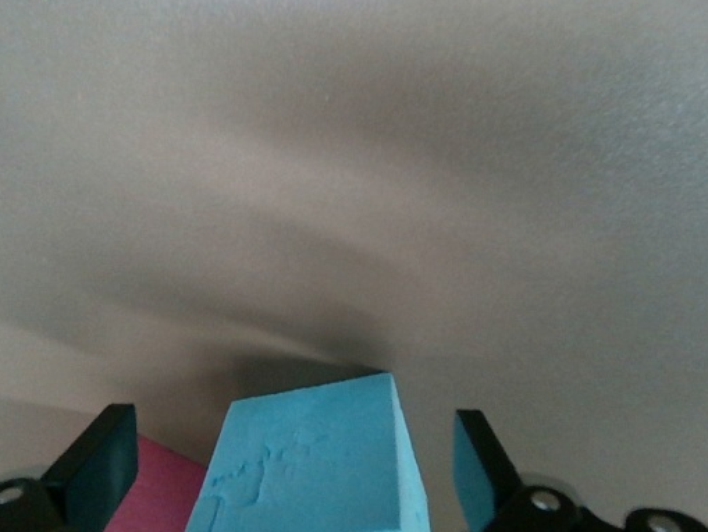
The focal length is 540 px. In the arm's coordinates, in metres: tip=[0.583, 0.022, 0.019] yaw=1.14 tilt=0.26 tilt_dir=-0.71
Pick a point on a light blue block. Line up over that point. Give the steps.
Light blue block: pixel (312, 481)
Spot straight below the gripper: (296, 437)
Error right in the picture ≈ 0.007 m
Error up in the picture ≈ -0.001 m
Picture right, in the arm's axes = (cos(yaw), sin(yaw)) = (cos(1.14), sin(1.14)) = (0.418, 0.909)
Picture up, in the arm's axes = (-sin(yaw), cos(yaw)) = (-0.909, 0.418)
Move = error right × picture right + error up × picture up = 0.007 × (0.418, 0.909) + (-0.001) × (-0.909, 0.418) = (0.004, 0.006) m
Goal = tip + move = (0.583, 0.022) + (0.004, 0.006) = (0.587, 0.028) m
Length of the move = √(0.004² + 0.006²) = 0.007 m
Lined up already (within 0.02 m)? 0.007 < 0.02, so yes
